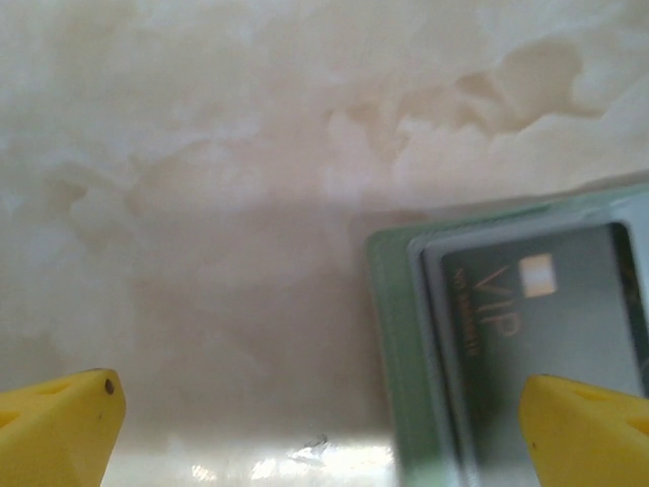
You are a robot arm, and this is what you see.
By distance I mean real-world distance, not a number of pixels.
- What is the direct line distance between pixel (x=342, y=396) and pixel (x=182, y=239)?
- 6.9 centimetres
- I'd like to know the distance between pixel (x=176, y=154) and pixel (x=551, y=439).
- 12.4 centimetres
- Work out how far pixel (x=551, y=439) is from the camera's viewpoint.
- 8.3 centimetres
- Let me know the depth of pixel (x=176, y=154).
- 12.5 centimetres
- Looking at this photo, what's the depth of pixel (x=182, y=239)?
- 12.4 centimetres
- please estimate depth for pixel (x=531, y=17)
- 12.5 centimetres
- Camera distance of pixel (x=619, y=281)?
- 11.3 centimetres
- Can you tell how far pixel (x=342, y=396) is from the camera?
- 12.2 centimetres
